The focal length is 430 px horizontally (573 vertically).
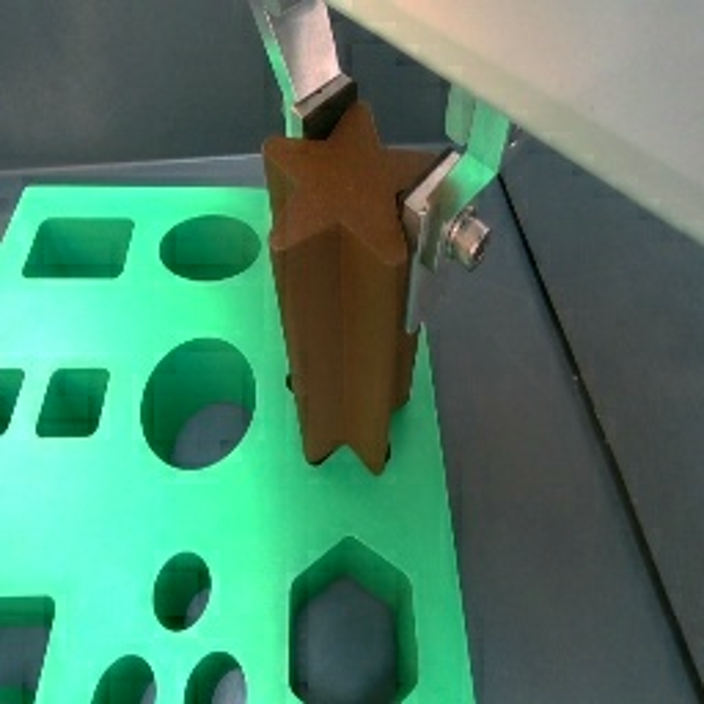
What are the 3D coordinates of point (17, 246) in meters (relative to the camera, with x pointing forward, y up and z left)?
(0.225, 0.042, 0.172)

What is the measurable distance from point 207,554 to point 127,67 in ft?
0.87

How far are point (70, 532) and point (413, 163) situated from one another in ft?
0.53

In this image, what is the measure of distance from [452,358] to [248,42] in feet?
0.70

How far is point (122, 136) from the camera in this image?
32.4cm

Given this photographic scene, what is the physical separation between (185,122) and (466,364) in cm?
24.6

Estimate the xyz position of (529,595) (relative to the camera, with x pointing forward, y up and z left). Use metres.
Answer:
(0.211, -0.090, -0.092)

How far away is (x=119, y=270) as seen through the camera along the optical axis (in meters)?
0.26

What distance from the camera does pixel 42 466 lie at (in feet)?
0.57

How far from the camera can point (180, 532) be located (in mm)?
166

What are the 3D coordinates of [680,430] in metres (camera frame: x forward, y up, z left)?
(0.218, -0.030, -0.172)

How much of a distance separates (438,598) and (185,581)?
3.98 inches

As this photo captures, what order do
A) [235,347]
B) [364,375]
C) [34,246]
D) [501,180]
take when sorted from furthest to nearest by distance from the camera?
[501,180] → [34,246] → [235,347] → [364,375]

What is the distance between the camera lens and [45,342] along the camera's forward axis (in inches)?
7.86

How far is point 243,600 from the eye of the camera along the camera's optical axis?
15.7cm

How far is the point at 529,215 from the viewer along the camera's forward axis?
31.0cm

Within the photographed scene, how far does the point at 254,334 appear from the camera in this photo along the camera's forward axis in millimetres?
208

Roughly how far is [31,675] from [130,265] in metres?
0.14

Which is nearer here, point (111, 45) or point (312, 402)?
point (312, 402)

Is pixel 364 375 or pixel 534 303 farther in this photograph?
pixel 534 303

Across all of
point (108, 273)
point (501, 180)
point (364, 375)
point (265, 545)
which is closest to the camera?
point (364, 375)

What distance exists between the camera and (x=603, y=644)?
203 millimetres

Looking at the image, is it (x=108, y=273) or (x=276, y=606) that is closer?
(x=276, y=606)
